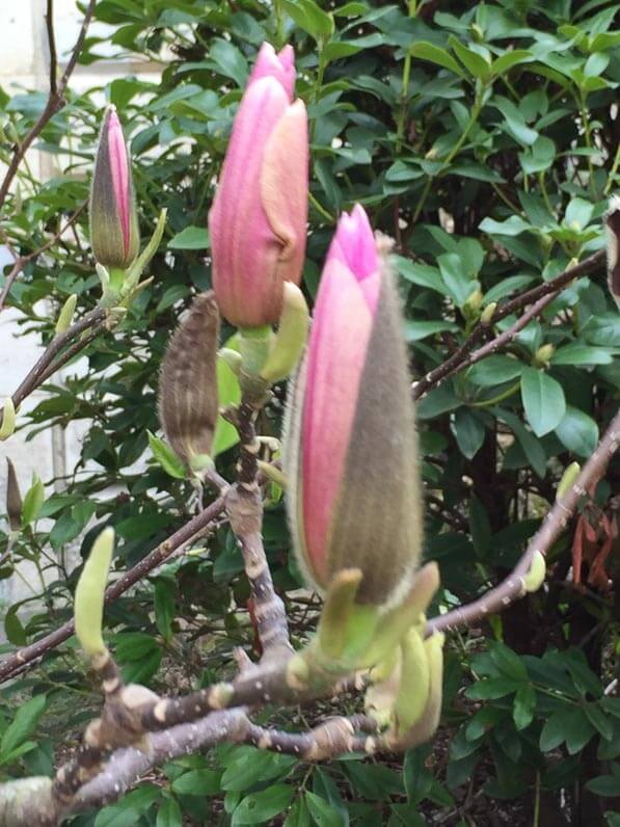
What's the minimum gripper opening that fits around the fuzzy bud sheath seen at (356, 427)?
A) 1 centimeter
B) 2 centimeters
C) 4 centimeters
B)
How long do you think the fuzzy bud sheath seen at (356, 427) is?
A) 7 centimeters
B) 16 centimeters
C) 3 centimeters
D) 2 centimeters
A)
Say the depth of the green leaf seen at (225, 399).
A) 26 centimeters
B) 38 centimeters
B)
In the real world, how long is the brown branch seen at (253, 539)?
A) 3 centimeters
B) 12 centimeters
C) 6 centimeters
C)
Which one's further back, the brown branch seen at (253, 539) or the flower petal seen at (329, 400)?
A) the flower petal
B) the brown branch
B)
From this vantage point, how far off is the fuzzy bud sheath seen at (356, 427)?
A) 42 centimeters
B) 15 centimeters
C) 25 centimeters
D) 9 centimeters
C)
